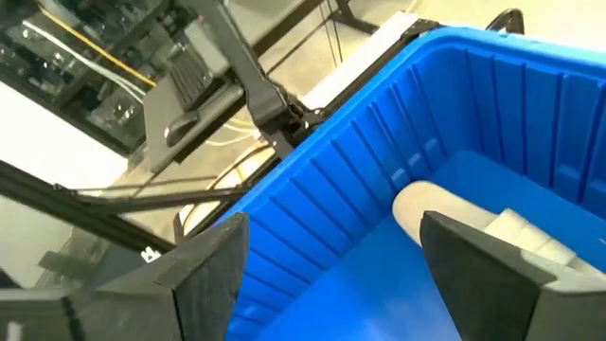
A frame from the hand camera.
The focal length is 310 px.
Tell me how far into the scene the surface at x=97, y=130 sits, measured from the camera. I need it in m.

Roughly 3.274 metres.

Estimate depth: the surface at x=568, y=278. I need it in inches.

Roughly 2.4 inches.

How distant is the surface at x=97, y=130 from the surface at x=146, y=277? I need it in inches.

Roughly 155.5 inches.

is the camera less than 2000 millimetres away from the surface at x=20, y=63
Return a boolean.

False

